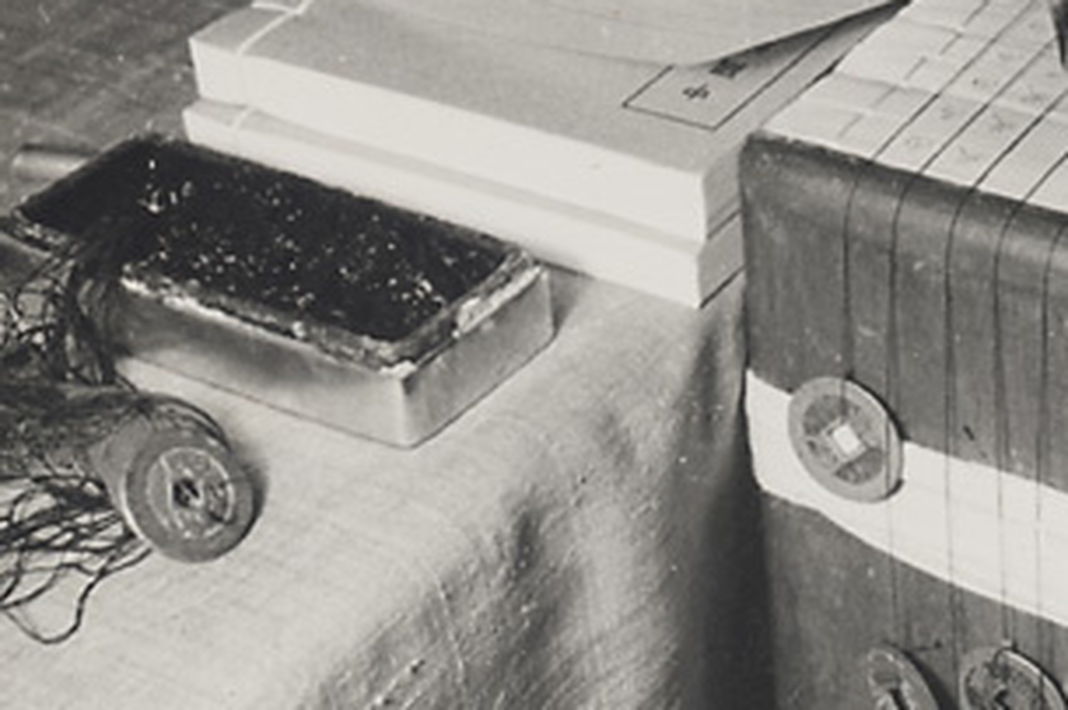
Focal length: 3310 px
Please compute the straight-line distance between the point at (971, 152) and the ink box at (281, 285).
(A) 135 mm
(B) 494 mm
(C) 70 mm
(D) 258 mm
A
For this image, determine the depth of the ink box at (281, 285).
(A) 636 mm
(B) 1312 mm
A
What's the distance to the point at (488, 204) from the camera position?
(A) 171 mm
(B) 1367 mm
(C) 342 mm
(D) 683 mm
D
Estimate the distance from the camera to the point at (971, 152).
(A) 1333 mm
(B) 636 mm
B
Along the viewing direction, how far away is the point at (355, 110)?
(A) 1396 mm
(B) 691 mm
B
